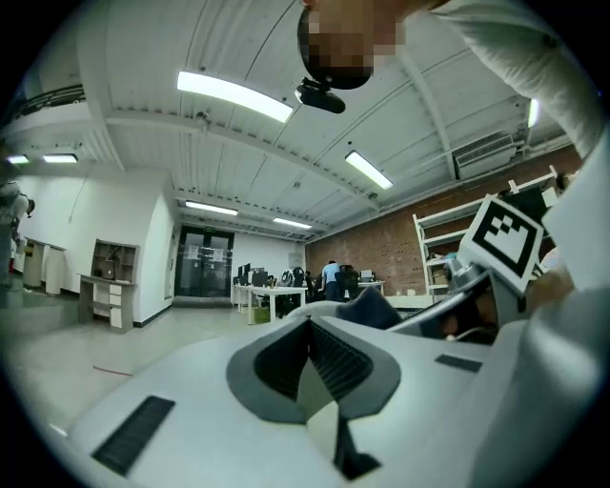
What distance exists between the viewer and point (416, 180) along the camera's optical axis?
264.5cm

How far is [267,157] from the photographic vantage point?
7.246 ft

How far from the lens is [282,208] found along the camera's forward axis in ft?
13.113

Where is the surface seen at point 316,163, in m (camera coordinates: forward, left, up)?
(2.391, -0.239, 1.480)

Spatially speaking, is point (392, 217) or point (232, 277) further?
point (232, 277)

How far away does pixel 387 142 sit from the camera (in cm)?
183.6

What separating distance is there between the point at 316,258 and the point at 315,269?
1.417 ft

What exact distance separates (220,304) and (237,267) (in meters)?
1.356

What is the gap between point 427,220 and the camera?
2289 mm

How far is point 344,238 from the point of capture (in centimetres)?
478.1

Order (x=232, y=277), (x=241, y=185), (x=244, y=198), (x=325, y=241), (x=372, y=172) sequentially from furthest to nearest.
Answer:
(x=325, y=241) → (x=232, y=277) → (x=244, y=198) → (x=241, y=185) → (x=372, y=172)

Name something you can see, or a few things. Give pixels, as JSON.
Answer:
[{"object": "cloth", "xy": [373, 309]}]

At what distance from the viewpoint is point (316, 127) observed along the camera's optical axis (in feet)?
5.512

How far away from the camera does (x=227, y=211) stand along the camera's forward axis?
3.035 meters

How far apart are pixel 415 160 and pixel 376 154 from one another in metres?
0.867

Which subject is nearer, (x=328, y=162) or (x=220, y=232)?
(x=328, y=162)

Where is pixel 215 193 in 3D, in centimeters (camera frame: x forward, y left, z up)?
(304.8, 212.8, 123.3)

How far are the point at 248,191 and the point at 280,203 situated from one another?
37.03 inches
